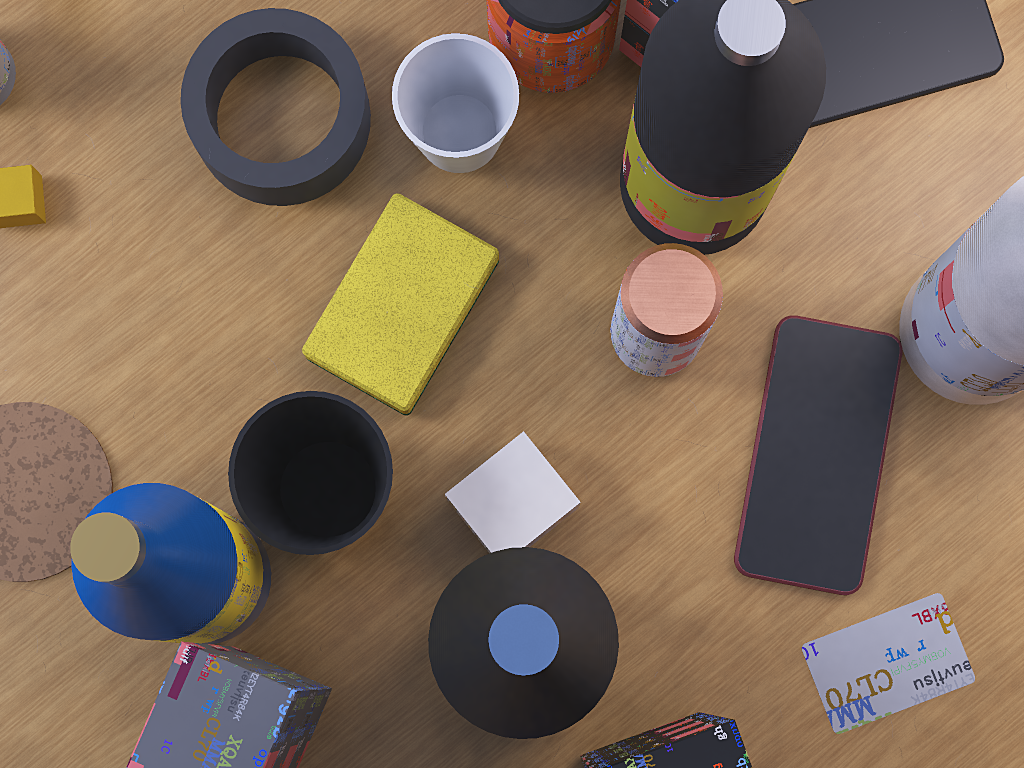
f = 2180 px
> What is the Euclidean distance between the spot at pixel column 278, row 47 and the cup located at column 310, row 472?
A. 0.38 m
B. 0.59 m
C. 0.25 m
C
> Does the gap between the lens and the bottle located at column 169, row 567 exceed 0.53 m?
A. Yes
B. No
A
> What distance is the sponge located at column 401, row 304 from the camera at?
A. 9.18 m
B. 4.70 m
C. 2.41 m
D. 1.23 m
D
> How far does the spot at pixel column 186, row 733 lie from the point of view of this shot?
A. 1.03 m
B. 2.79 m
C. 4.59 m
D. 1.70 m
A
